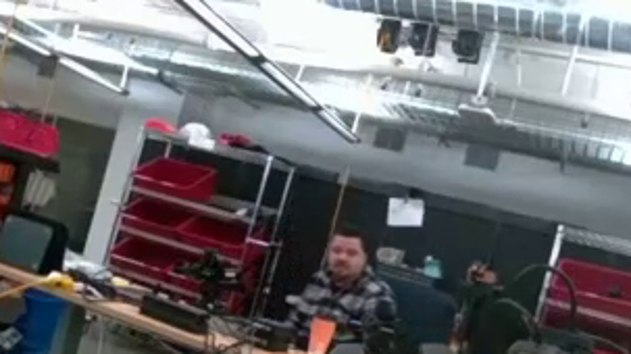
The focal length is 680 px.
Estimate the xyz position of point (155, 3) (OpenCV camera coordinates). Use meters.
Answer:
(-1.177, -1.261, 5.181)

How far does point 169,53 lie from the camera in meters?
5.650

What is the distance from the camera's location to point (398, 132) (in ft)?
17.885

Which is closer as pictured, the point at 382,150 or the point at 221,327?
the point at 221,327

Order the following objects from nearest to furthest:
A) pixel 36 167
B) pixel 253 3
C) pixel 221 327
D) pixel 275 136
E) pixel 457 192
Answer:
pixel 221 327 → pixel 36 167 → pixel 253 3 → pixel 457 192 → pixel 275 136

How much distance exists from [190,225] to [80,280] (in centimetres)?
276.6

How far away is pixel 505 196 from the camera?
5.076 metres

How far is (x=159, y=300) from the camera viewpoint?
2.640 m

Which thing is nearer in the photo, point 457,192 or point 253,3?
point 253,3

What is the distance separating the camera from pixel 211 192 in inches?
221.13

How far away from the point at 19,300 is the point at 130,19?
266.7 centimetres

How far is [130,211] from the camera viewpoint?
557.8cm

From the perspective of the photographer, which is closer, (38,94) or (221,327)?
(221,327)

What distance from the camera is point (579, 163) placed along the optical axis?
4.995 m

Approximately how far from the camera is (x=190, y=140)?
5769 mm

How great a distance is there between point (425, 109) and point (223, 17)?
161.5 cm

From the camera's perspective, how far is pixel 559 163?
5064mm

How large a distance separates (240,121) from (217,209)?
782 millimetres

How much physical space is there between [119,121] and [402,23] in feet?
8.538

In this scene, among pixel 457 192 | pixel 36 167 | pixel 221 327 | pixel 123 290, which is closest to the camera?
pixel 221 327

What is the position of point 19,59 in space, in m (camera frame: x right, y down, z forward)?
(-2.560, -1.002, 6.057)

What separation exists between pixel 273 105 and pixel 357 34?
4.186ft

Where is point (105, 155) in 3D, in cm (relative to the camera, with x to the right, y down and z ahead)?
(-175.6, -17.0, 574.5)
